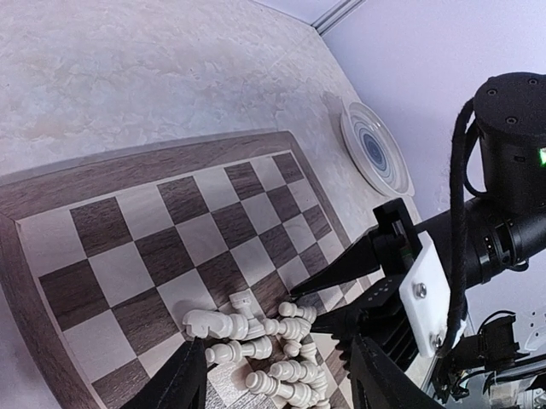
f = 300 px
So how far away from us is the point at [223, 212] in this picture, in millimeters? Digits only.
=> 217
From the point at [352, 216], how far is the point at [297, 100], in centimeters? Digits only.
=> 17.9
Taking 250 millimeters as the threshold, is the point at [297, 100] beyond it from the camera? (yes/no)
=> yes
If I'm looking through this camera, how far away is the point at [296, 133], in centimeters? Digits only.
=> 37.4
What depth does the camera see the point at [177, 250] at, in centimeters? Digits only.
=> 18.0
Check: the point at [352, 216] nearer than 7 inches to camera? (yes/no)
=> no
